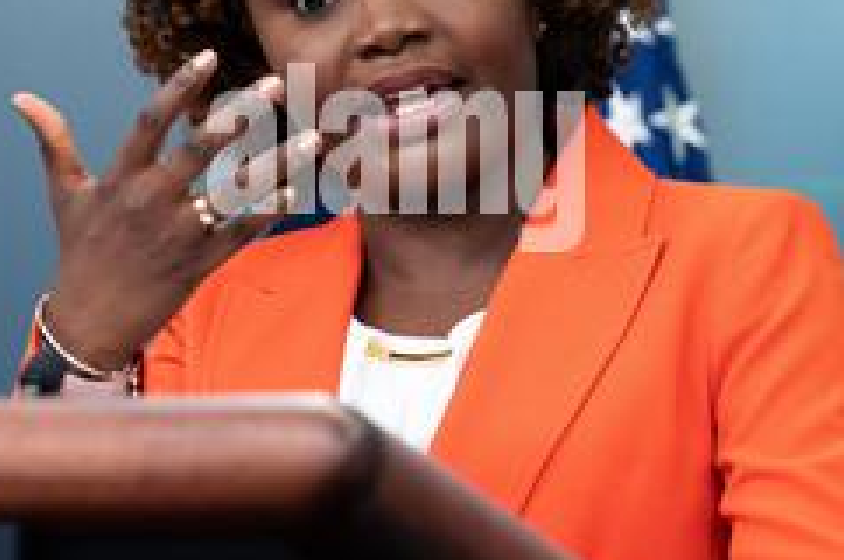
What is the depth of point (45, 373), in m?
3.477
